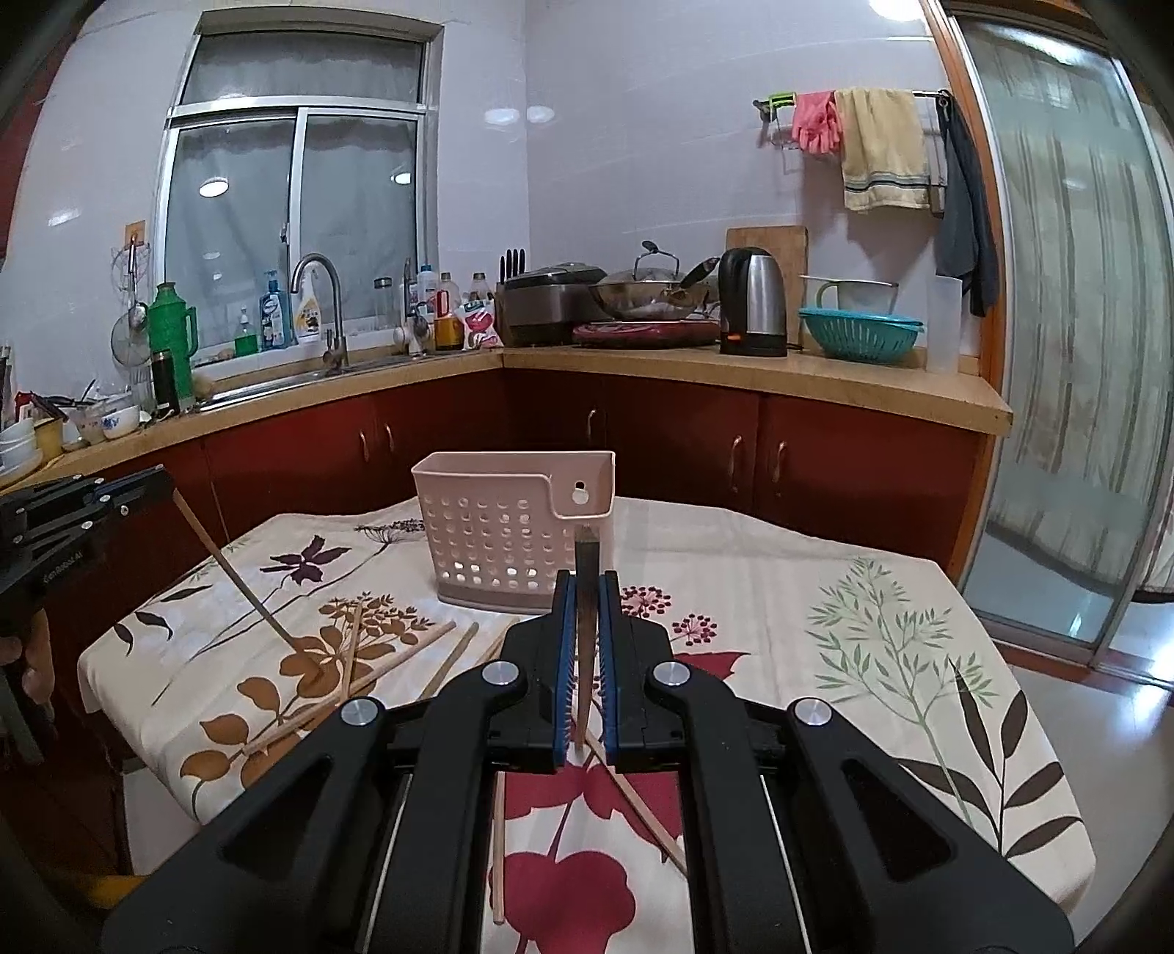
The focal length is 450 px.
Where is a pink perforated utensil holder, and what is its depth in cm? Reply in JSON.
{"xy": [503, 514], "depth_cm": 39.9}
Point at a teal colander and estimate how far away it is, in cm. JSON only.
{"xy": [853, 336], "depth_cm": 80.0}
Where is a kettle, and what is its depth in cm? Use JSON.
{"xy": [748, 273], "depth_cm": 79.7}
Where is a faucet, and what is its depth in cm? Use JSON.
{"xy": [336, 359], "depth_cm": 121.1}
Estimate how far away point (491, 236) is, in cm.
164.8
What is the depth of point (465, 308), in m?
1.390
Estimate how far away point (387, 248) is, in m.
1.521
